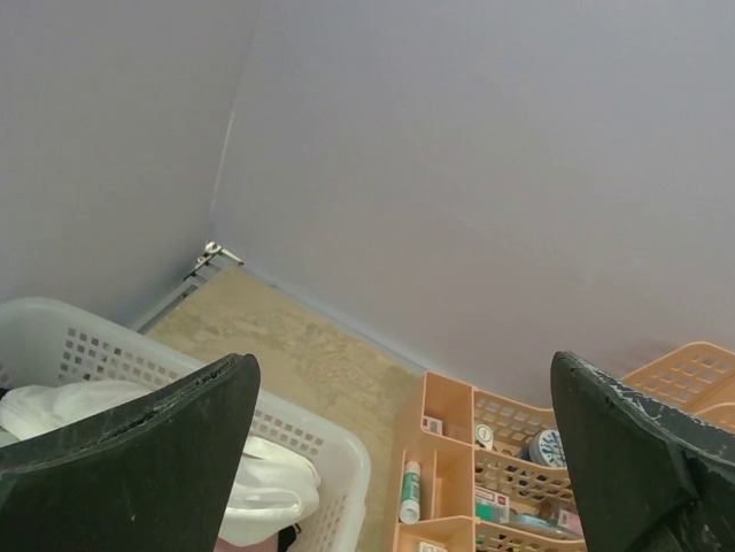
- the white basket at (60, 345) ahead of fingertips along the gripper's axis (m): 0.167
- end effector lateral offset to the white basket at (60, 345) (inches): left by 12.6
